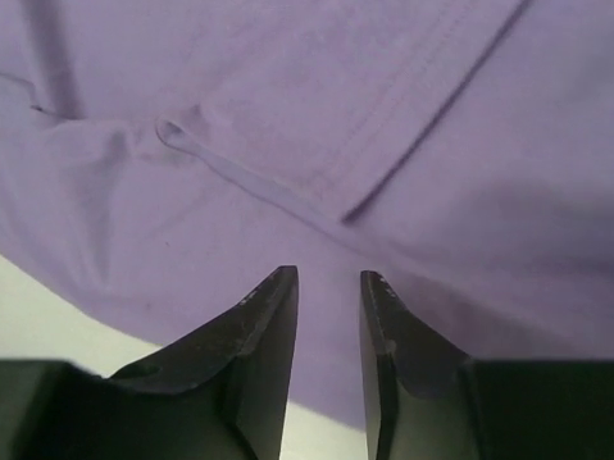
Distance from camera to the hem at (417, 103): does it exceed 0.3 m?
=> No.
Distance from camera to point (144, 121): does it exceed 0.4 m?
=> No.
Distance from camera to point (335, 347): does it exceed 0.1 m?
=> Yes.
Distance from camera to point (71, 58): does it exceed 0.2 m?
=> Yes.
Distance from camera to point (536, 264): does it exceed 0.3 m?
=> No.
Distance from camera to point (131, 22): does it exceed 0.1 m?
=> Yes.
